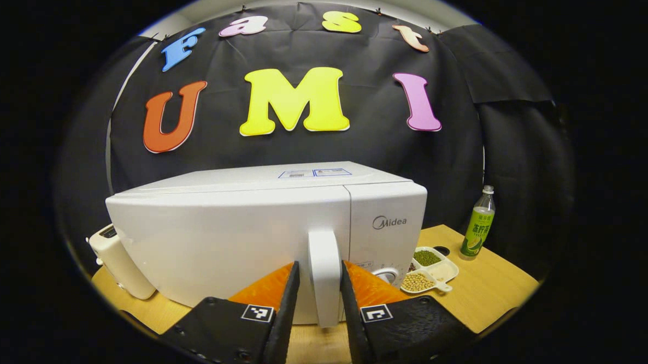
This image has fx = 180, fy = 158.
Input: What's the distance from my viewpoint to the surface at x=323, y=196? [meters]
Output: 0.120
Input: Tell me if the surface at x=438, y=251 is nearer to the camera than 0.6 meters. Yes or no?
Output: Yes.
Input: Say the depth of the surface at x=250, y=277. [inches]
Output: 4.9
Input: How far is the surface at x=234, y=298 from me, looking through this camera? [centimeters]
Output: 7.2
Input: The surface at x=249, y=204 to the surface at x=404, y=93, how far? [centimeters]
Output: 68.9
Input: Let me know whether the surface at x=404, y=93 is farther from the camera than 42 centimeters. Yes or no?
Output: Yes.
